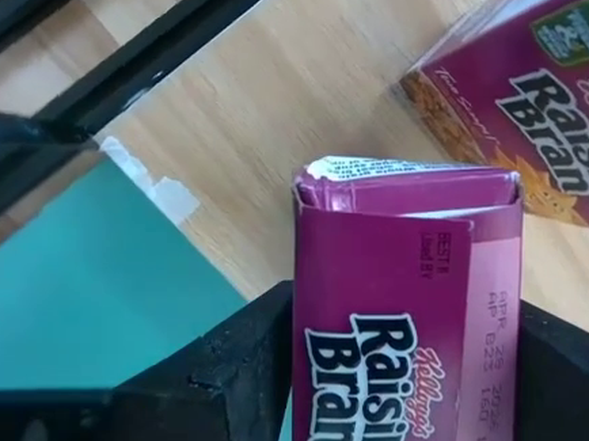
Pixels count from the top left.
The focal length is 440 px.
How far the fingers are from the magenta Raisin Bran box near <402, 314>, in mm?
41 mm
